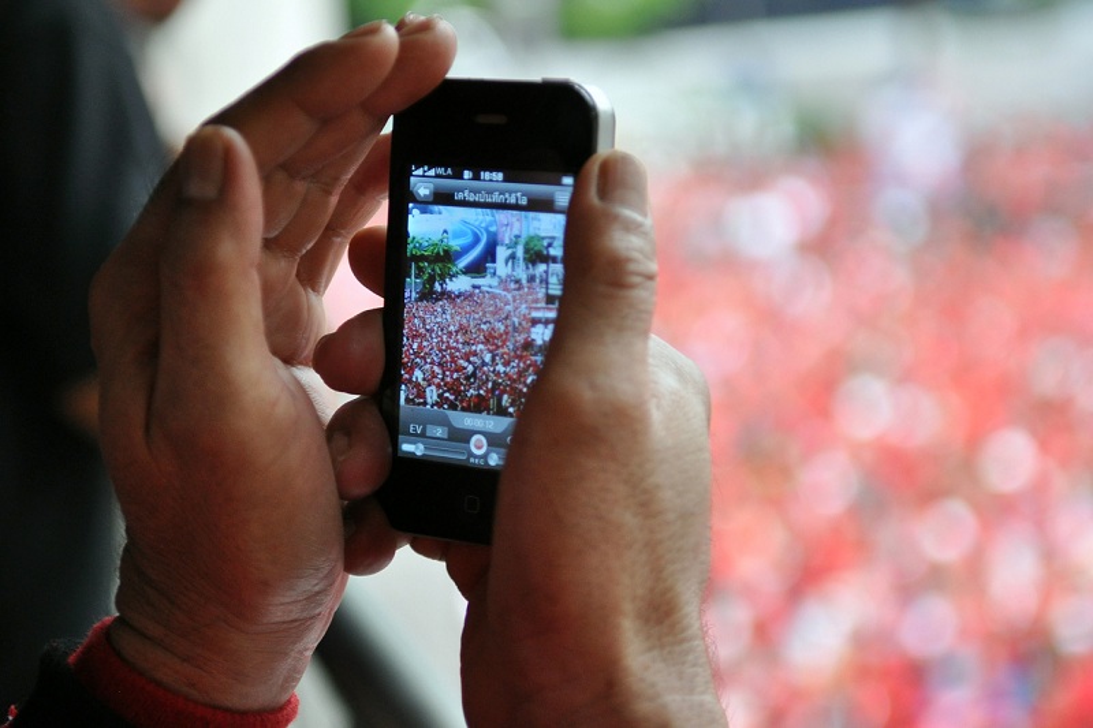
Question: Find the depth of the black smartphone. No need to be exact.
Answer: It's 39 centimetres away.

Question: Could you tell me how far apart pixel 638,458 and the black smartphone at 472,284 really are? No need to be exact.
Answer: That's roughly 7 centimetres.

Question: please estimate depth for pixel 253,556
No need to be exact.
Answer: I'd estimate 36 centimetres.

Question: depth from camera for pixel 480,130
No need to be exact.
Answer: The camera is 39 centimetres from pixel 480,130.

Question: Please verify whether the lens is less than 25 centimetres from pixel 638,458. Yes or no?
Answer: No

